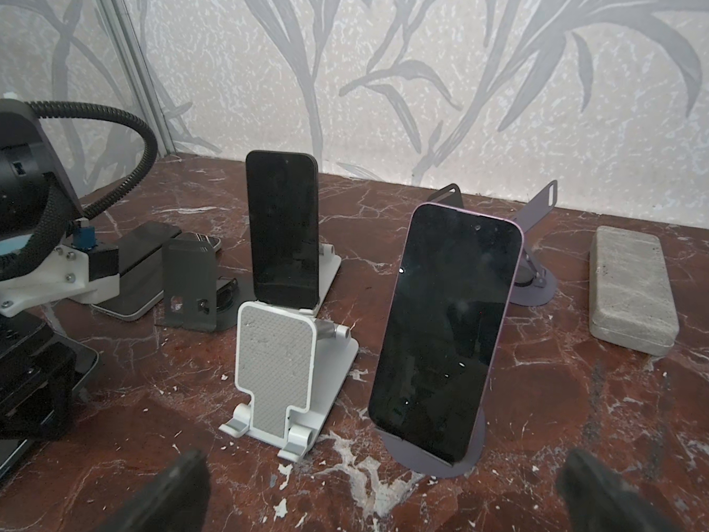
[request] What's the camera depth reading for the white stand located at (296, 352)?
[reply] 25.0 centimetres
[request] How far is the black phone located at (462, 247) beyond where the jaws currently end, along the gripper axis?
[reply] 13.7 centimetres
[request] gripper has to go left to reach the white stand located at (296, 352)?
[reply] yes
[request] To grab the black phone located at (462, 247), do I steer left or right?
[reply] right
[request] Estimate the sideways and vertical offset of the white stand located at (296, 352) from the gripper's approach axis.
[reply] 6.2 centimetres to the left; 7.7 centimetres down
